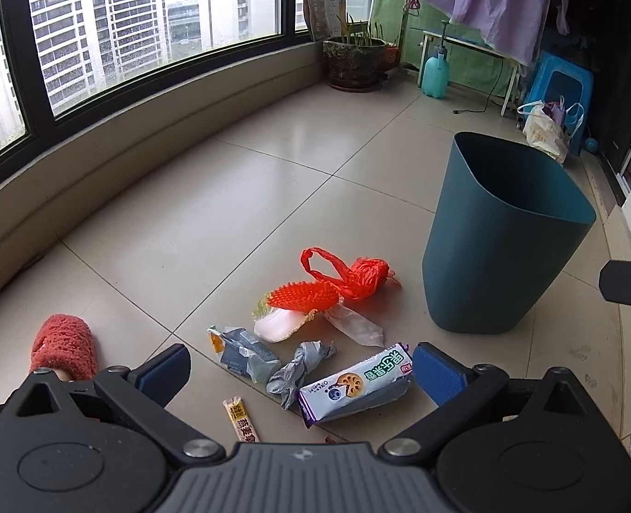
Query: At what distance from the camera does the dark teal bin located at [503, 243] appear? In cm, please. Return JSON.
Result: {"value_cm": 39.9}
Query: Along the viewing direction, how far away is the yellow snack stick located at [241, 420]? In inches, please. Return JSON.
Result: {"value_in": 17.4}
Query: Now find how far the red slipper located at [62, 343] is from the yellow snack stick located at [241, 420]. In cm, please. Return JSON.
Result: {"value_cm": 31.3}
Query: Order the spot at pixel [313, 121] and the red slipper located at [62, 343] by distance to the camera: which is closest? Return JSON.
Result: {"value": "red slipper located at [62, 343]"}
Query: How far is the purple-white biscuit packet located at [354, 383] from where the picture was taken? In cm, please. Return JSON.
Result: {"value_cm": 44.9}
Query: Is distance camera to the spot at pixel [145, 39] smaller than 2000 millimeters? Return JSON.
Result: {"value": true}
